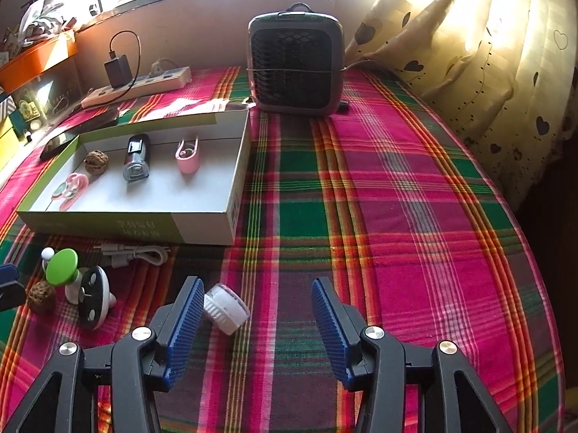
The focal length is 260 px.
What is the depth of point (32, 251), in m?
0.201
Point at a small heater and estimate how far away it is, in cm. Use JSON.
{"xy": [295, 64], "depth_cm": 25.6}
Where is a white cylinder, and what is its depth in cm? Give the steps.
Pixel: (225, 308)
Opposite edges: (211, 321), (238, 295)
Apparent size = sqrt((238 - 211)^2 + (321 - 295)^2) = 37 px
Real size: about 2.0 cm
Distance from the camera = focal length * real size / apparent size = 260 * 2.0 / 37 = 14.1 cm
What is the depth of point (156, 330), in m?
0.077
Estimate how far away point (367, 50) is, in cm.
41.3
